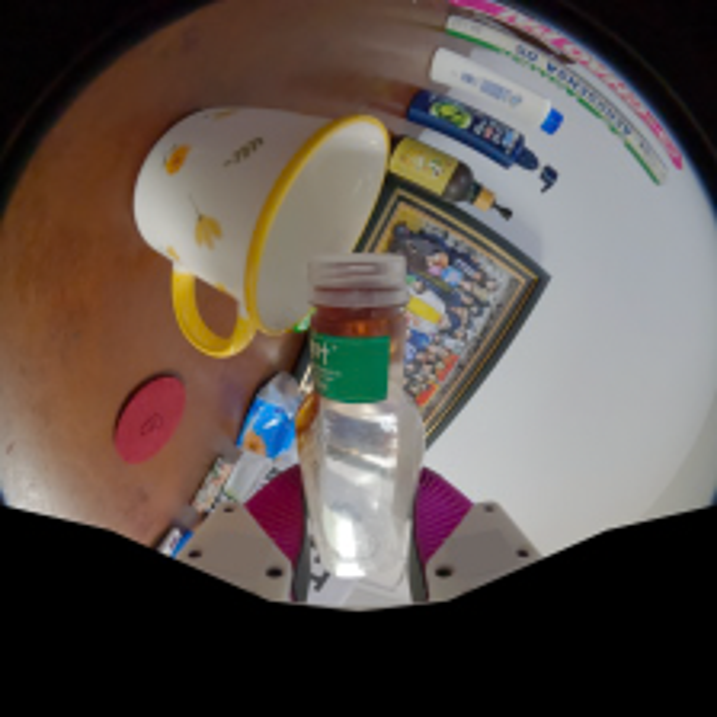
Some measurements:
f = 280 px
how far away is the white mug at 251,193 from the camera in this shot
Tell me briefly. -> It's 6.3cm away.
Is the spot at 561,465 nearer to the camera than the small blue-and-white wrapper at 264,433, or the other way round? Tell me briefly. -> I'd say the small blue-and-white wrapper at 264,433.
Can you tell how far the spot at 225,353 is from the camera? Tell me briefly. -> The depth is 12.3cm.
